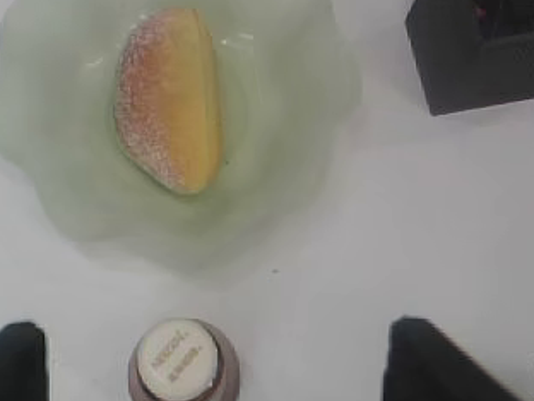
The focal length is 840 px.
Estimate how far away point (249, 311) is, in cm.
50.7
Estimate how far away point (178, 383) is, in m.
0.334
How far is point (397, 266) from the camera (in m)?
0.514
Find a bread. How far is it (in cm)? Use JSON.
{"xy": [166, 84], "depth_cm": 48.5}
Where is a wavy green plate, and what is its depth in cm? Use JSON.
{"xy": [288, 71], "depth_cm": 53.8}
